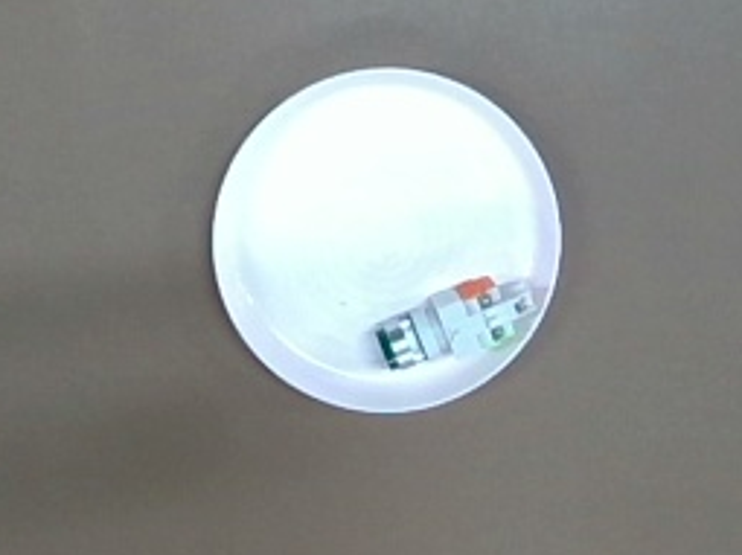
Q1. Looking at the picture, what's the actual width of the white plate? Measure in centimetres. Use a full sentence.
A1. The physical width of the white plate comes out to 18.6 centimetres.

